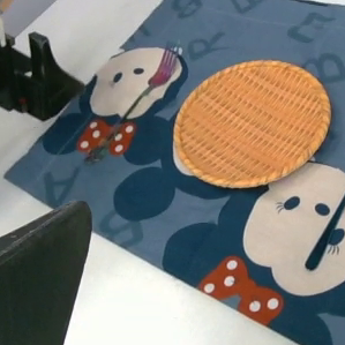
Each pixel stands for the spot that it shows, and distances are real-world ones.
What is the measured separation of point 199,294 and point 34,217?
0.768 ft

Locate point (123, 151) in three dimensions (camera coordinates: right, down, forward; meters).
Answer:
(-0.058, -0.026, 0.568)

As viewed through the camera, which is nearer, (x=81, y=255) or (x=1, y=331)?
(x=1, y=331)

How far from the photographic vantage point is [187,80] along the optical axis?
1.959 ft

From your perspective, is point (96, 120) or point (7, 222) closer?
point (7, 222)

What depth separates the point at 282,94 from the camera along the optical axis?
1.684 ft

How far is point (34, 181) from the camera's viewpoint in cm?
59.4

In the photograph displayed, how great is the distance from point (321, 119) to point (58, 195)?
1.055 ft

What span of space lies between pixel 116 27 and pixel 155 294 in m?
0.452

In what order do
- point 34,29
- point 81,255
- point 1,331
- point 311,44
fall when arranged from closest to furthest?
point 1,331 < point 81,255 < point 311,44 < point 34,29

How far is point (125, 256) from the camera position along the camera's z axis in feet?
1.589

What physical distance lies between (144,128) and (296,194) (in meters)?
0.219

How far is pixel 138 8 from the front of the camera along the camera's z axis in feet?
2.413

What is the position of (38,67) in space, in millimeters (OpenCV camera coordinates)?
(-147, -117, 519)

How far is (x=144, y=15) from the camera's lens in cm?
71.8

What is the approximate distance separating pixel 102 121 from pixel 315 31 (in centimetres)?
30.4

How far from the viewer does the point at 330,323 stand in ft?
1.215

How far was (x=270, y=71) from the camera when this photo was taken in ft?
1.745

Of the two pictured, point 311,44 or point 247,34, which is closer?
point 311,44

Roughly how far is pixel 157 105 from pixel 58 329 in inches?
18.86

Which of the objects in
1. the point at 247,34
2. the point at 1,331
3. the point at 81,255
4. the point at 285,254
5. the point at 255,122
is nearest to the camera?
the point at 1,331

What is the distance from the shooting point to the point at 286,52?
56.1 centimetres

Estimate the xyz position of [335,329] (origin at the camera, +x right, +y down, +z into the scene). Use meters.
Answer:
(0.135, 0.131, 0.367)
